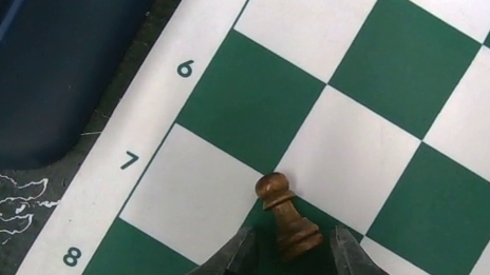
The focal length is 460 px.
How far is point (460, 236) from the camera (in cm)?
15.3
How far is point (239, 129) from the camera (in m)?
0.15
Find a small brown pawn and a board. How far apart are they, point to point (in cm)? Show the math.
Small brown pawn: pixel (298, 237), depth ≈ 14.5 cm
Board: pixel (485, 77), depth ≈ 15.2 cm
Offset across the image ≈ 8.1 cm
Depth offset = 15.2 − 14.5 = 0.7 cm
Distance = √(offset across the image² + depth offset²) = √(8.1² + 0.7²) = 8.1 cm
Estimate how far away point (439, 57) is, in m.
0.15
